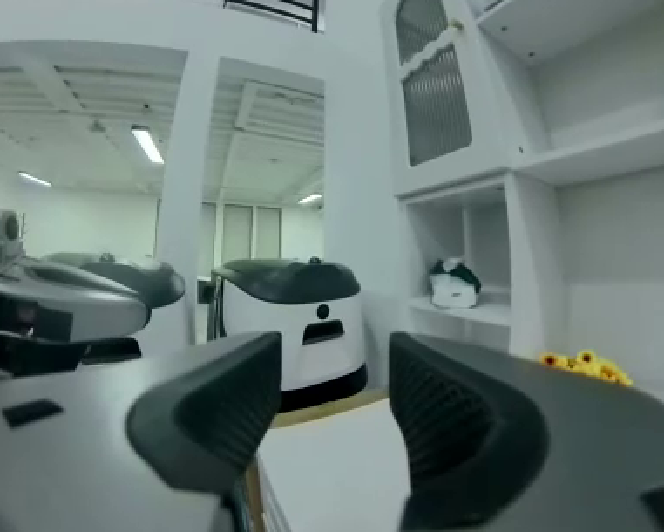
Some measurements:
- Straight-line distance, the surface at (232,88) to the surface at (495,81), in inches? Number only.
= 90.2
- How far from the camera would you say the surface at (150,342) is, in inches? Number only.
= 27.9
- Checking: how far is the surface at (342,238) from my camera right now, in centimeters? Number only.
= 148.4
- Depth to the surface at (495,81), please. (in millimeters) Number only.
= 364
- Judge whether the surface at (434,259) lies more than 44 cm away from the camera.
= yes
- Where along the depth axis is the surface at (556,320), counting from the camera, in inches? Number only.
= 18.7
